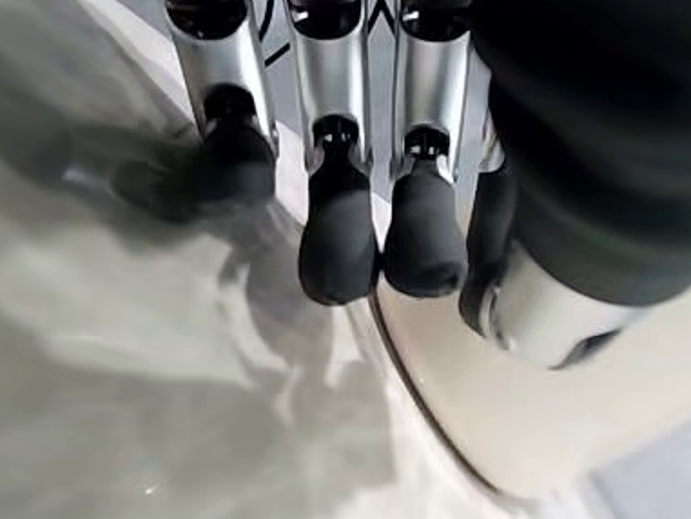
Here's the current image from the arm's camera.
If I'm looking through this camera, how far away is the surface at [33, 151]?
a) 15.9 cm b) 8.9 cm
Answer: b) 8.9 cm
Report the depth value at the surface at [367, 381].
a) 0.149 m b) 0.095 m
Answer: a) 0.149 m
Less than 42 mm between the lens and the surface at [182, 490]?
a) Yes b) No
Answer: b) No
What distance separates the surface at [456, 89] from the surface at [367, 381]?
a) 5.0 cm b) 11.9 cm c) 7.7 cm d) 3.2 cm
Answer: c) 7.7 cm
